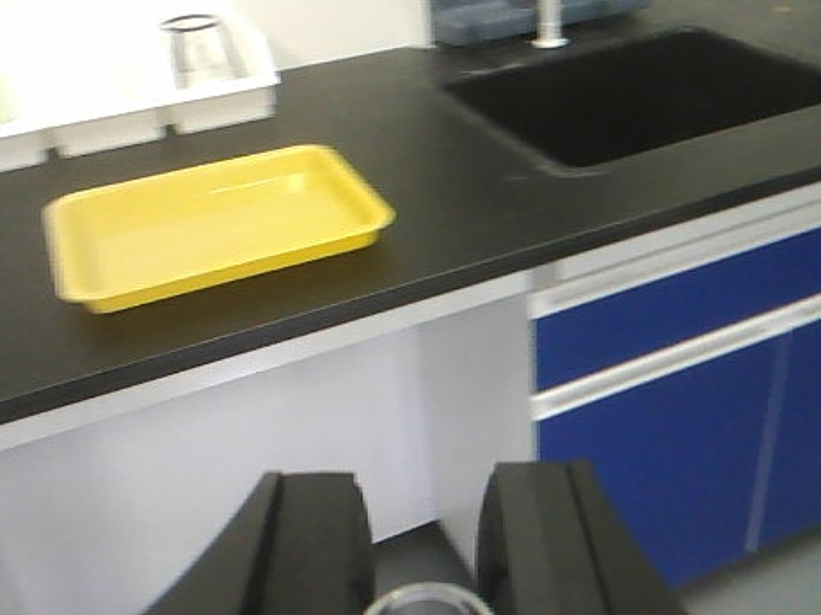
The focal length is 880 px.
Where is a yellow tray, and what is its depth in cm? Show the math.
Position in the image: (150, 239)
Opposite edges: (52, 261), (371, 191)
Size in the image = √((371 - 52)² + (261 - 191)²) = 327 px
Actual size ≈ 33.3 cm
Distance = focal length × actual size / size in the image = 880 × 33.3 / 327 = 89.6 cm
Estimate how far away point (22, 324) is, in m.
0.831
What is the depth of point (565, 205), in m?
0.969
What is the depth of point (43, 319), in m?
0.838
